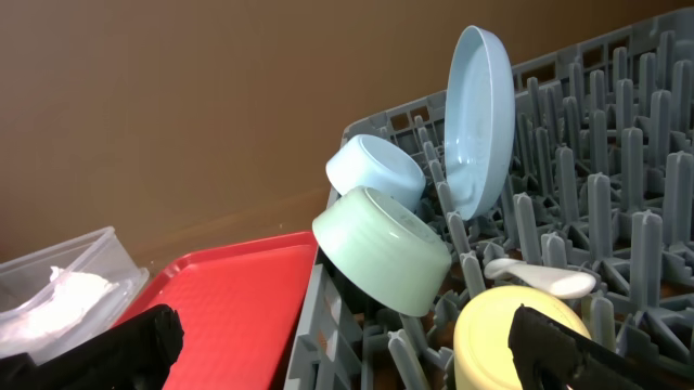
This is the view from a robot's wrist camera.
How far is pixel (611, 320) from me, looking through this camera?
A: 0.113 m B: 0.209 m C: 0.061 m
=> B
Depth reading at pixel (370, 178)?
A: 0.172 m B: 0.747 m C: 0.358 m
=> C
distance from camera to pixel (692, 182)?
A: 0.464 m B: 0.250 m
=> B
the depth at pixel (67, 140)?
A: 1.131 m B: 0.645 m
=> B
